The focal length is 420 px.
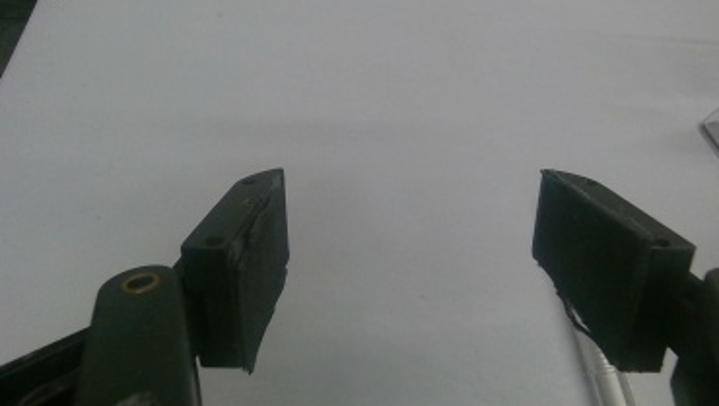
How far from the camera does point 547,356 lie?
0.145 m

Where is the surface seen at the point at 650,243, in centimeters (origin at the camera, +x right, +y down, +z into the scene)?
(4.7, 0.7, 6.8)

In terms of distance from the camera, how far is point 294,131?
179 mm

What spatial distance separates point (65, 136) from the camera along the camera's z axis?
0.159 metres

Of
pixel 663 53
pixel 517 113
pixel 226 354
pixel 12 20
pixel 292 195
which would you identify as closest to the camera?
pixel 226 354

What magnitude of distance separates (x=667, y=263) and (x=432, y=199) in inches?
4.23

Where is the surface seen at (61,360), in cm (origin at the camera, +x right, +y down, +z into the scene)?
(-4.2, 2.2, 6.1)

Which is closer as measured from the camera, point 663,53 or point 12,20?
point 663,53

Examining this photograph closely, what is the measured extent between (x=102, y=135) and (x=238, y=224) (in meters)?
0.120

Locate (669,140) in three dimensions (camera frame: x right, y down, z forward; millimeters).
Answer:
(163, -33, 216)

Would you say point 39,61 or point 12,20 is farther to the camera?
point 12,20

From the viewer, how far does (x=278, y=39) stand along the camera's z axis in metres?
0.207

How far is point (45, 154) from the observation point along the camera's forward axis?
15.4 cm

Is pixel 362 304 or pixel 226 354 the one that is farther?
pixel 362 304

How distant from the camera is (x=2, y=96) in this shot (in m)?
0.164

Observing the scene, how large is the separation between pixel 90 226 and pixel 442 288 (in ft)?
0.403

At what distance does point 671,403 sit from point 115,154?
0.217m

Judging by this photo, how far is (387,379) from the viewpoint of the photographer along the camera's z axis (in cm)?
13.3

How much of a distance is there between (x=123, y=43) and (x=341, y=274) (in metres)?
0.144

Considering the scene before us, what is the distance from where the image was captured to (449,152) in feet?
0.614

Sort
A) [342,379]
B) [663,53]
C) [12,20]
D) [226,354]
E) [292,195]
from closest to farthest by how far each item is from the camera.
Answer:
[226,354]
[342,379]
[292,195]
[663,53]
[12,20]

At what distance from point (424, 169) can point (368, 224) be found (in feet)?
0.124

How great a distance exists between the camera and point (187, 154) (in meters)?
0.164
